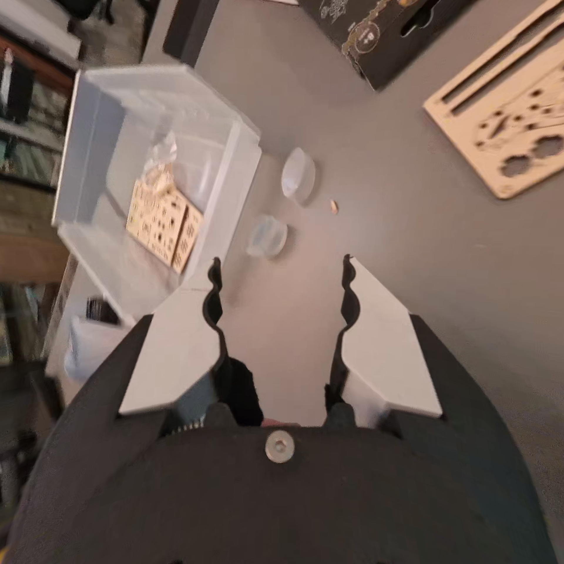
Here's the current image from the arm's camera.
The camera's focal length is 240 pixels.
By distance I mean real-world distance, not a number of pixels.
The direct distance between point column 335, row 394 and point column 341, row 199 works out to 17 cm.
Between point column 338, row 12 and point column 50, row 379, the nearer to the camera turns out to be point column 338, row 12.
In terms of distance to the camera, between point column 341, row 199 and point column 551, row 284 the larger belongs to point column 341, row 199.
